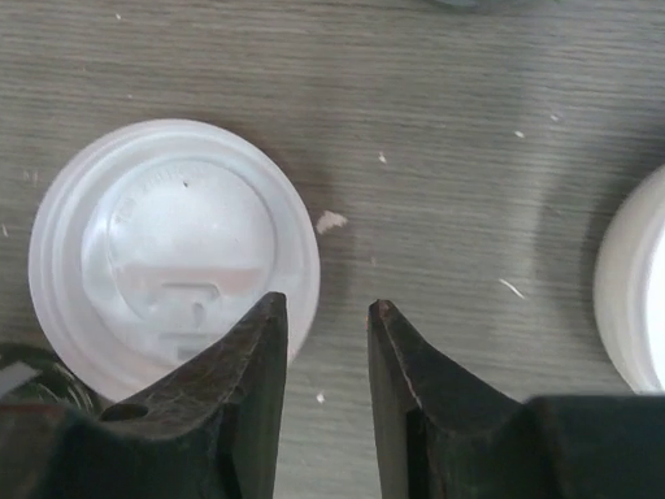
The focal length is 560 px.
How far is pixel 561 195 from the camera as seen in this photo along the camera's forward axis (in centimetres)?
18.2

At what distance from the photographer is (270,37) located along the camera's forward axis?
0.597ft

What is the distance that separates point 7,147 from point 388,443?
173 mm

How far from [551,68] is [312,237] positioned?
0.305ft

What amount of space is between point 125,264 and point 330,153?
0.259 feet

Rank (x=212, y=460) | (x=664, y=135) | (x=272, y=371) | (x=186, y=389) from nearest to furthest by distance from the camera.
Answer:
(x=212, y=460) < (x=186, y=389) < (x=272, y=371) < (x=664, y=135)

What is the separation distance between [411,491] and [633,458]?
0.142 feet

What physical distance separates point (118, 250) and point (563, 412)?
0.585ft

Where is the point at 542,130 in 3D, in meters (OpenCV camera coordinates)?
(0.068, -0.038, 0.179)

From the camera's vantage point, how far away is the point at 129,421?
69 mm

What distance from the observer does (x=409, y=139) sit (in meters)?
0.18

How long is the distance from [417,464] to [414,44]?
5.76 inches

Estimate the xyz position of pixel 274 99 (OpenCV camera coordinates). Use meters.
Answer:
(-0.019, -0.050, 0.185)

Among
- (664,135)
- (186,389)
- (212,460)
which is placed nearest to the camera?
(212,460)

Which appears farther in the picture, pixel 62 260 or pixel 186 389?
pixel 62 260

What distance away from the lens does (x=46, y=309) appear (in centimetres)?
18.3

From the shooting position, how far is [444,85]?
0.590ft

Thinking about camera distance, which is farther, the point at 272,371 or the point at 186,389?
the point at 272,371

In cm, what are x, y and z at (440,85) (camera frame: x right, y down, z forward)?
(3.5, -5.3, 18.0)

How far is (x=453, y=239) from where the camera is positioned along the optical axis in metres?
0.19

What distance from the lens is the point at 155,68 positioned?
18.7 cm

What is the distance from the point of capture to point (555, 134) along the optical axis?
17.9 centimetres
